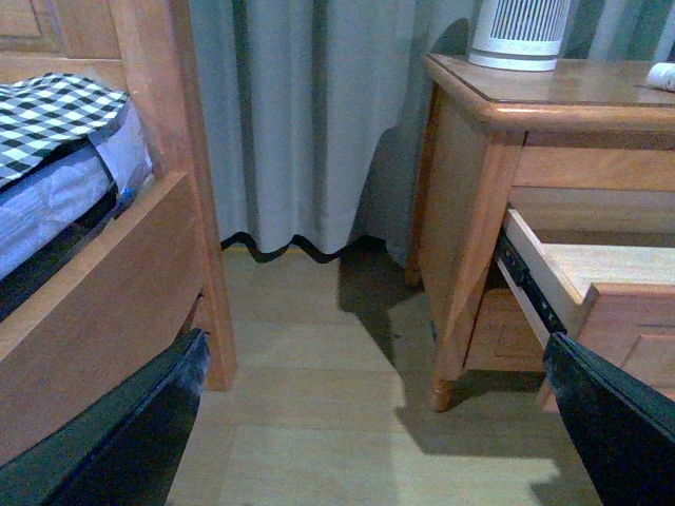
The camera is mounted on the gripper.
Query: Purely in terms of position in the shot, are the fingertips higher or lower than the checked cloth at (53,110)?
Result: Lower.
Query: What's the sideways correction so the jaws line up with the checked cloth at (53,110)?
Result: Left 0.260 m.
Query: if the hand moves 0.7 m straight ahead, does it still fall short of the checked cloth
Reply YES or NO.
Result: NO.
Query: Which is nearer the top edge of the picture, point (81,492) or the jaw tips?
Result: The jaw tips.
